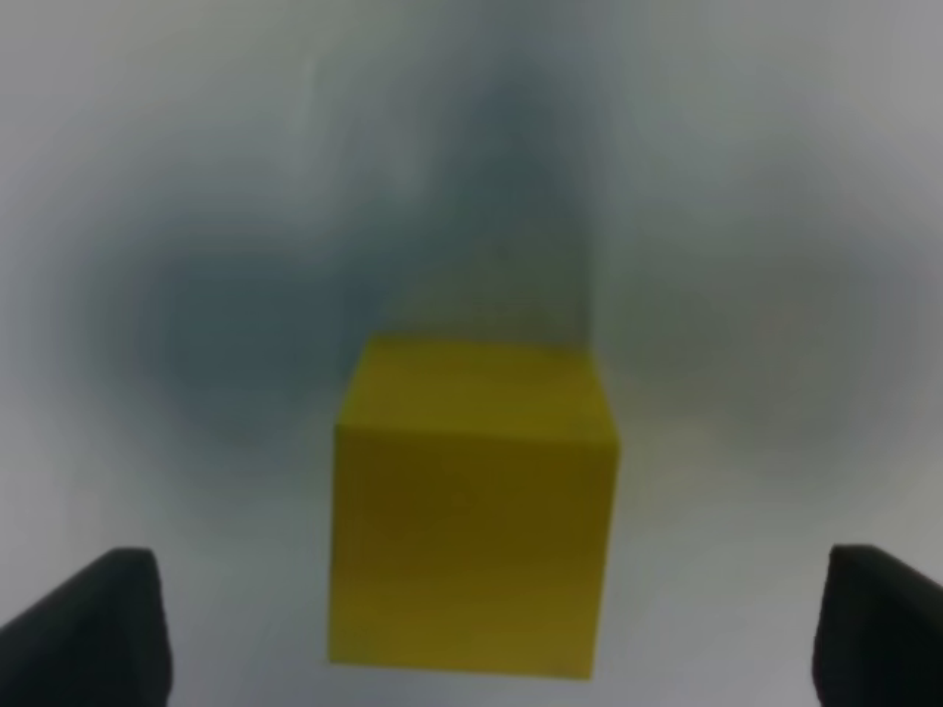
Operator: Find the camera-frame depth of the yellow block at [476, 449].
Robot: 12 centimetres
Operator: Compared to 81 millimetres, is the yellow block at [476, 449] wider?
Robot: no
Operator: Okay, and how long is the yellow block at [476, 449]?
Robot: 6 centimetres
